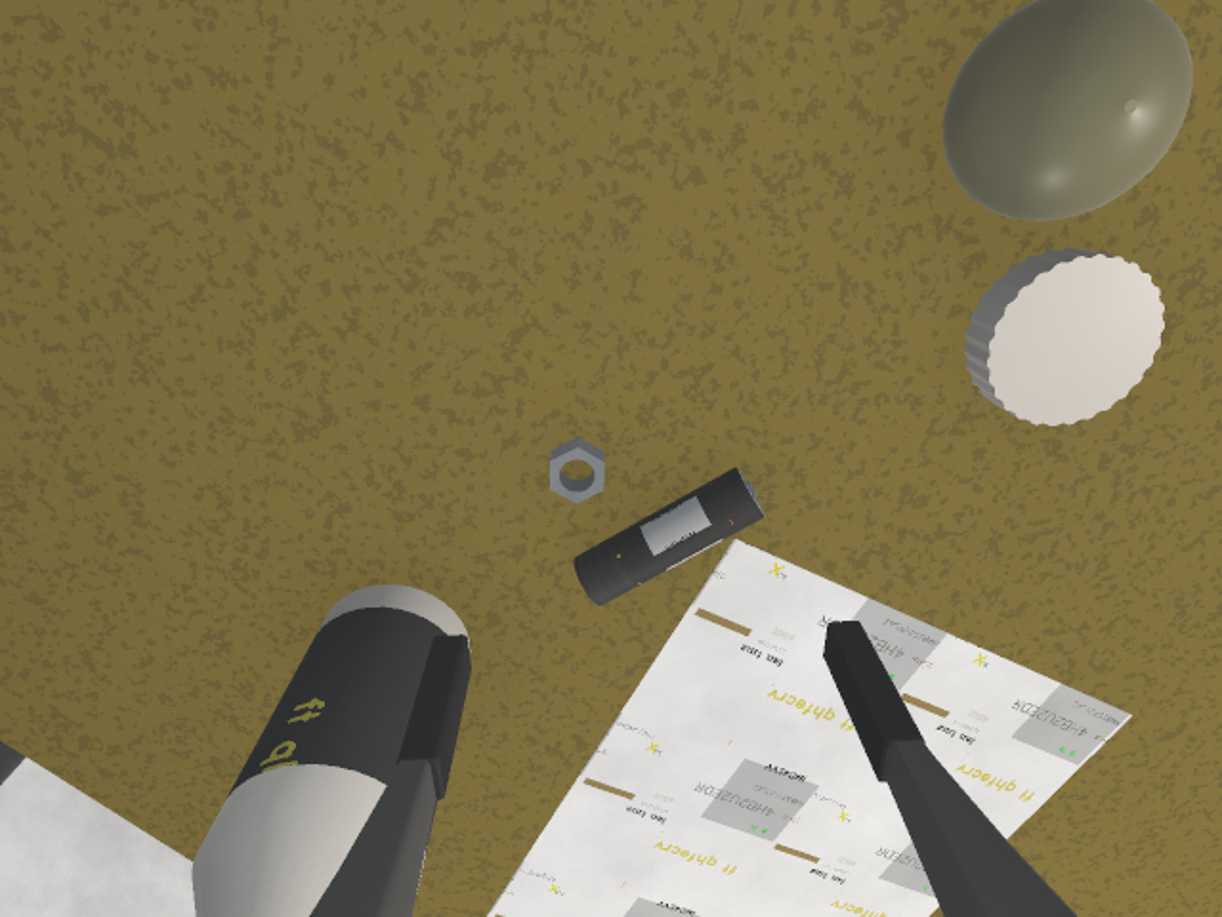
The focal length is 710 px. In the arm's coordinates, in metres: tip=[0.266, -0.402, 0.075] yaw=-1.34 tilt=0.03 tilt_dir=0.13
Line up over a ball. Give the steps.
Ball: at (1066, 106)
Where the gripper would land: (622, 444)
Gap right in the picture ~ 0.105 m
Gap up in the picture ~ 0.107 m
Picture right, in the arm's axes = (cos(yaw), sin(yaw)) = (cos(-1.34), sin(-1.34)) = (0.229, -0.973)
Picture up, in the arm's axes = (-sin(yaw), cos(yaw)) = (0.973, 0.229)
Move = gap right * picture right + gap up * picture up = 0.105 * (0.229, -0.973) + 0.107 * (0.973, 0.229) = (0.128, -0.078) m
New position = tip + move = (0.266, -0.402) + (0.128, -0.078) = (0.394, -0.480) m
Distance to move = sqrt(0.128**2 + (-0.078)**2) = 0.150 m
Lined up before moving (within 0.02 m)? 0.150 >= 0.02, so no
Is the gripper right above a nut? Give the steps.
Nut: at (577, 486)
Where the gripper would land: (622, 444)
Gap right in the picture ~ -0.017 m
Gap up in the picture ~ -0.015 m
Picture right, in the arm's axes = (cos(yaw), sin(yaw)) = (cos(-1.34), sin(-1.34)) = (0.229, -0.973)
Picture up, in the arm's axes = (-sin(yaw), cos(yaw)) = (0.973, 0.229)
Move = gap right * picture right + gap up * picture up = -0.017 * (0.229, -0.973) + (-0.015) * (0.973, 0.229) = (-0.018, 0.013) m
New position = tip + move = (0.266, -0.402) + (-0.018, 0.013) = (0.248, -0.389) m
Distance to move = sqrt((-0.018)**2 + 0.013**2) = 0.022 m
Lined up (within 0.02 m)? 0.022 >= 0.02, so no
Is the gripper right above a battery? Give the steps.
Battery: at (669, 537)
Where the gripper would land: (622, 444)
Gap right in the picture ~ 0.015 m
Gap up in the picture ~ -0.028 m
Picture right, in the arm's axes = (cos(yaw), sin(yaw)) = (cos(-1.34), sin(-1.34)) = (0.229, -0.973)
Picture up, in the arm's axes = (-sin(yaw), cos(yaw)) = (0.973, 0.229)
Move = gap right * picture right + gap up * picture up = 0.015 * (0.229, -0.973) + (-0.028) * (0.973, 0.229) = (-0.024, -0.021) m
New position = tip + move = (0.266, -0.402) + (-0.024, -0.021) = (0.242, -0.423) m
Distance to move = sqrt((-0.024)**2 + (-0.021)**2) = 0.032 m
Lined up (within 0.02 m)? 0.032 >= 0.02, so no
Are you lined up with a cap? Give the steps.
Cap: at (1064, 335)
Where the gripper would land: (622, 444)
Gap right in the picture ~ 0.144 m
Gap up in the picture ~ 0.040 m
Picture right, in the arm's axes = (cos(yaw), sin(yaw)) = (cos(-1.34), sin(-1.34)) = (0.229, -0.973)
Picture up, in the arm's axes = (-sin(yaw), cos(yaw)) = (0.973, 0.229)
Move = gap right * picture right + gap up * picture up = 0.144 * (0.229, -0.973) + 0.040 * (0.973, 0.229) = (0.072, -0.131) m
New position = tip + move = (0.266, -0.402) + (0.072, -0.131) = (0.338, -0.533) m
Distance to move = sqrt(0.072**2 + (-0.131)**2) = 0.149 m
Lined up (within 0.02 m)? 0.149 >= 0.02, so no
